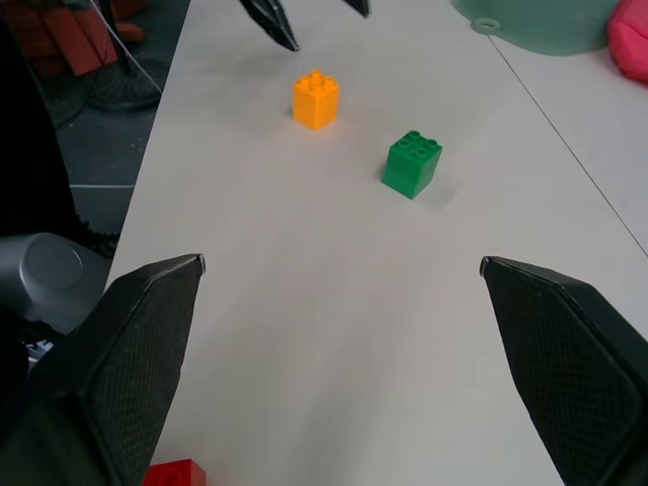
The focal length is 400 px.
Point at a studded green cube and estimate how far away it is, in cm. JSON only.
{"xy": [412, 159], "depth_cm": 30.8}
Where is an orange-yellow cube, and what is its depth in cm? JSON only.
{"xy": [316, 91], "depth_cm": 36.2}
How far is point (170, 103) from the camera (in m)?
0.427
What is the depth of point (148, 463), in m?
0.068
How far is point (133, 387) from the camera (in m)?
0.063
